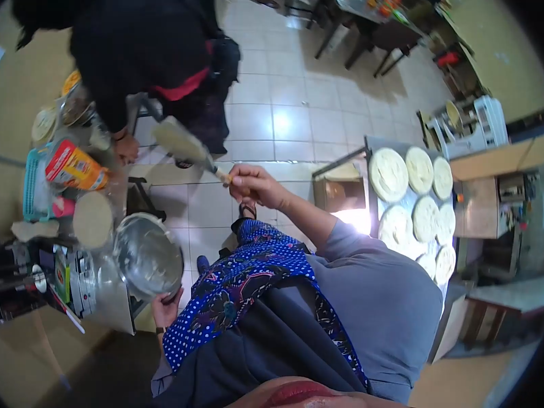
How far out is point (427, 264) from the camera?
750 millimetres

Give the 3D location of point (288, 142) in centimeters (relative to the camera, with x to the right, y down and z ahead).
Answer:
(12.3, -45.2, 149.8)

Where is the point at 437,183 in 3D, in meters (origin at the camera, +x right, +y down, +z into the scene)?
(0.811, -0.096, 0.772)

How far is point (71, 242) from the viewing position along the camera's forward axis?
48.4 centimetres

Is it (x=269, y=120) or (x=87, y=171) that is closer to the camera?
(x=87, y=171)

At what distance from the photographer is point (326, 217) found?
411 mm

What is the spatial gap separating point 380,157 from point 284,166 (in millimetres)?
863

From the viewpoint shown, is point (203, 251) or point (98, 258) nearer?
point (98, 258)

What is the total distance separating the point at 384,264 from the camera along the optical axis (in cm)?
20.7

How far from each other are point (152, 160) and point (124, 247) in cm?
97.7

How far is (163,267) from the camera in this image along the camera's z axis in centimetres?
57.4

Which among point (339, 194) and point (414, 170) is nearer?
point (414, 170)

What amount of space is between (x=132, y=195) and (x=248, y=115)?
3.458ft

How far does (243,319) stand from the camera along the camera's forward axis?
8.20 inches

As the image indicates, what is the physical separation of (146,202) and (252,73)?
1354 mm

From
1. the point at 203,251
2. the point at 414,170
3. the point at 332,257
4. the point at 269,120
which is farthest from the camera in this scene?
the point at 269,120

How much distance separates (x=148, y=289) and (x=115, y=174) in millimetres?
411

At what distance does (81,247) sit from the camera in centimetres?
52.5

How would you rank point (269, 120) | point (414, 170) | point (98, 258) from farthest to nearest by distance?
point (269, 120) → point (414, 170) → point (98, 258)

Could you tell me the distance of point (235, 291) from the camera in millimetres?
239

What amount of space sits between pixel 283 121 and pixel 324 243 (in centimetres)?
131.6

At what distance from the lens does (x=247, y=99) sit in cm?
148.6

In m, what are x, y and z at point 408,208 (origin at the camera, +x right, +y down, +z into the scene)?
(0.574, 0.020, 0.736)
